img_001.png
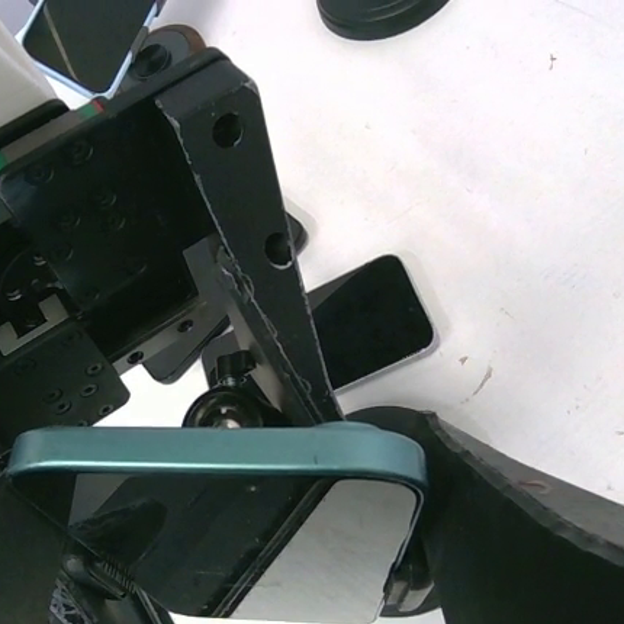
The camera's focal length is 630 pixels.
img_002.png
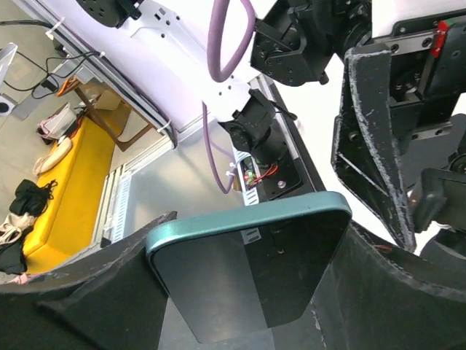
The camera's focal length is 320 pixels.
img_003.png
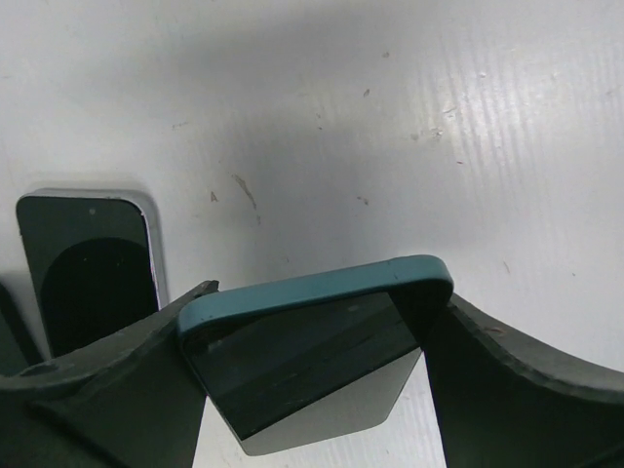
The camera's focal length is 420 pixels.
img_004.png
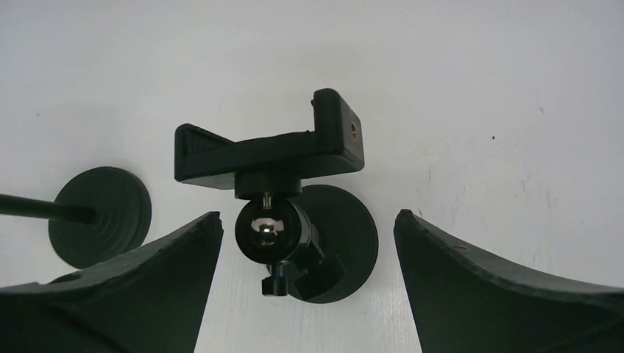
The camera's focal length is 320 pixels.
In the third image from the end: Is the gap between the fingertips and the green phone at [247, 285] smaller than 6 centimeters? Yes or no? yes
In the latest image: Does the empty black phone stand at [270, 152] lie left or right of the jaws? left
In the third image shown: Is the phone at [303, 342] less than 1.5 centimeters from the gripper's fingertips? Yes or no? no
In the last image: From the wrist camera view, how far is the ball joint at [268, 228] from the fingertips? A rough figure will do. approx. 3 centimeters
